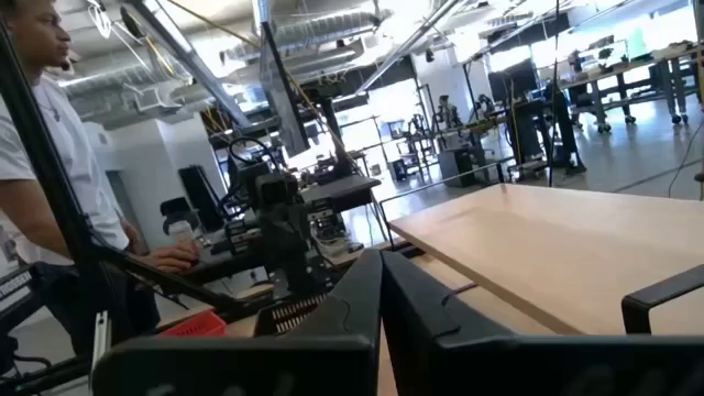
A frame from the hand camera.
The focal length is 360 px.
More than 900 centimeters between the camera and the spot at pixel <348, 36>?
No.

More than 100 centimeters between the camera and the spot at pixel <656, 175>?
Yes.

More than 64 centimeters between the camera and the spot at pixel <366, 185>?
Yes.

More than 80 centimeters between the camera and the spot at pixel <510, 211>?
No.

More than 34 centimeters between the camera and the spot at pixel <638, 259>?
No.

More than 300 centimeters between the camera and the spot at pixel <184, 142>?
Yes.

